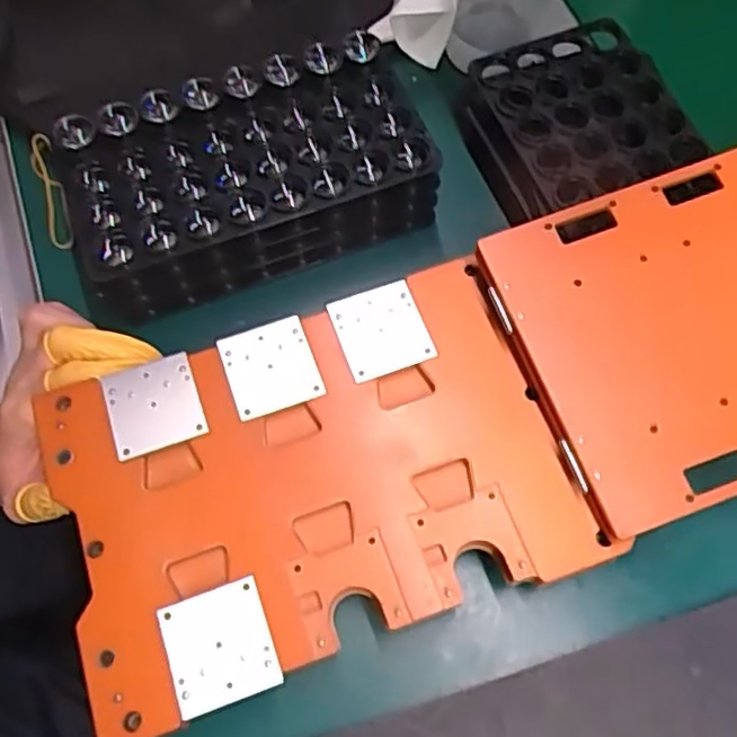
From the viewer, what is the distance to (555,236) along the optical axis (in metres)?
0.377

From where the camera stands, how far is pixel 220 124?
0.410m

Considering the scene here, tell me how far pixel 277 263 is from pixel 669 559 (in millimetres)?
260

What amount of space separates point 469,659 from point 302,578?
0.090 m

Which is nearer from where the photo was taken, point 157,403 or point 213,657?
point 213,657

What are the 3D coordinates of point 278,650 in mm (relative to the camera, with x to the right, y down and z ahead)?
(-39, 123, 323)

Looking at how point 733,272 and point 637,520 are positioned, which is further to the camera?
point 733,272

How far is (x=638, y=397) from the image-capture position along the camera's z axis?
348 mm

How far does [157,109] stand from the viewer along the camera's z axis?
40.0cm

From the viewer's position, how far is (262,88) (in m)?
0.408

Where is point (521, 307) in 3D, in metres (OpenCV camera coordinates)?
(0.076, -0.031, 0.368)

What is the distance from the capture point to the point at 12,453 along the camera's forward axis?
40.1 cm

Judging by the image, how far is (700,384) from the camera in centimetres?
34.9

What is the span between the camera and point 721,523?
36.8 centimetres

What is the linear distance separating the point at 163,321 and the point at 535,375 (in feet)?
0.712

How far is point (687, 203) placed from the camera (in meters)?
0.381

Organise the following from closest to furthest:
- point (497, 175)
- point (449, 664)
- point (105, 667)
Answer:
point (105, 667)
point (449, 664)
point (497, 175)

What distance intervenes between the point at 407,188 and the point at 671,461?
0.196 metres

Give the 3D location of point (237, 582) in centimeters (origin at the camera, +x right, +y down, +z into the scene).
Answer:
(-5.9, 9.6, 33.4)

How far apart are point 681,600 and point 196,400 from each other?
254 millimetres

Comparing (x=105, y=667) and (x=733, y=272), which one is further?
(x=733, y=272)

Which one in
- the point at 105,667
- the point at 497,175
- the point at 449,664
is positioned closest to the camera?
the point at 105,667

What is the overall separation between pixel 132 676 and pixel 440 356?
0.673 feet
